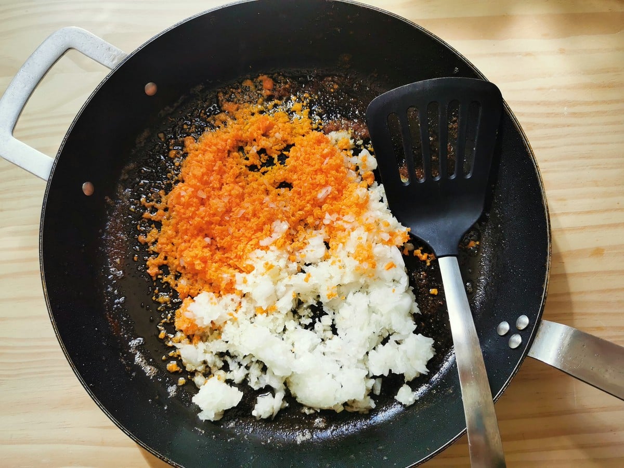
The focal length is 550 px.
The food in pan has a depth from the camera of 34.8 cm.
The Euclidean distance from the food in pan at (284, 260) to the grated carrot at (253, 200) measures 4.4 cm.
